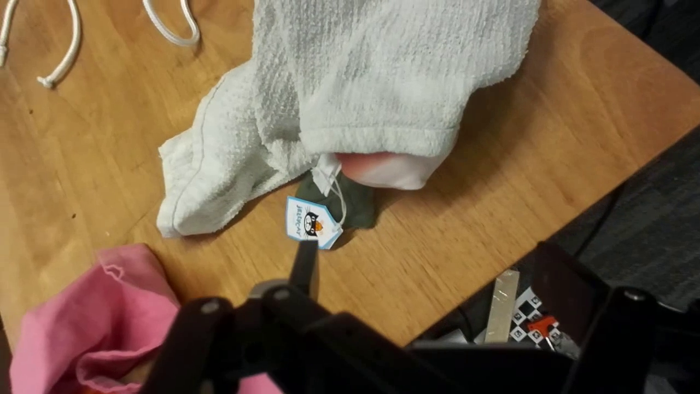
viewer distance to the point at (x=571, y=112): 10 in.
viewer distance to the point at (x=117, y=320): 14 in.
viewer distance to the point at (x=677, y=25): 40 in.
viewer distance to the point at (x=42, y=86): 19 in.
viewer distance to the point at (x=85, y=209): 16 in.
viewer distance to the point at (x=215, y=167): 12 in.
